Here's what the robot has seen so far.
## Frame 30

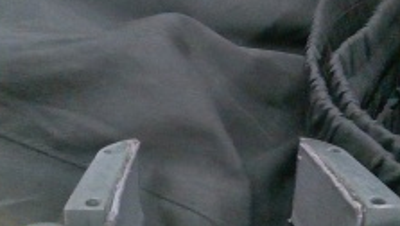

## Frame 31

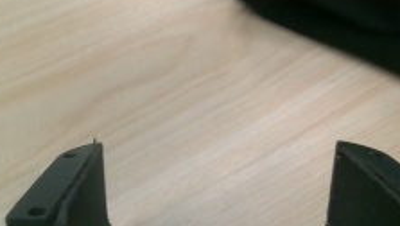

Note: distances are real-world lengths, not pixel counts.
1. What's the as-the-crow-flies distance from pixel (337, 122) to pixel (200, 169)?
5.7cm.
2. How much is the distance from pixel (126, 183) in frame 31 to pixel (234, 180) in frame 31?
3.9cm.
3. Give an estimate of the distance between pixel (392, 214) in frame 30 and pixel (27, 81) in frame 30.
14.9cm.
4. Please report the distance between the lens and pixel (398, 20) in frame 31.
17.7cm.
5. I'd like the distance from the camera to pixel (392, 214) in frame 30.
7.2cm.
